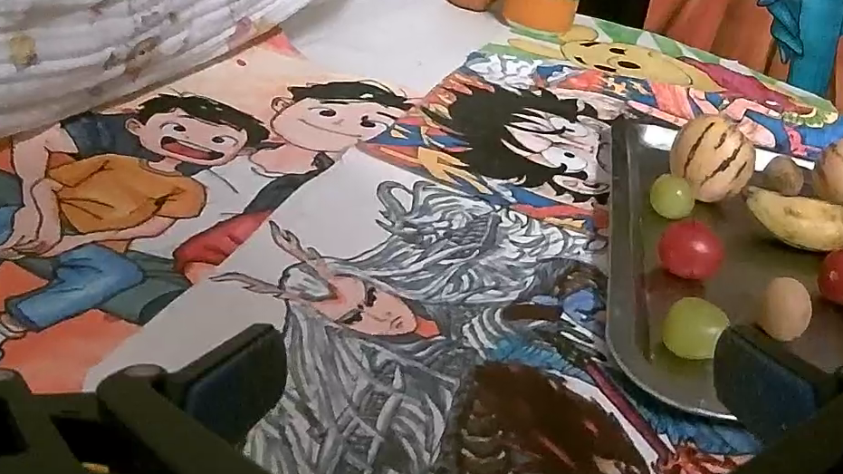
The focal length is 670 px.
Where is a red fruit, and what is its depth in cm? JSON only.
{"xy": [692, 253], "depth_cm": 30.2}
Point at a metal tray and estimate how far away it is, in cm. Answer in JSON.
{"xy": [838, 339], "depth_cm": 28.3}
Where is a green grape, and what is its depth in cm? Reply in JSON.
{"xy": [697, 323], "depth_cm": 24.6}
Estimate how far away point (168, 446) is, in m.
0.070
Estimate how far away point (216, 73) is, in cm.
39.7
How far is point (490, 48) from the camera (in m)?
0.623
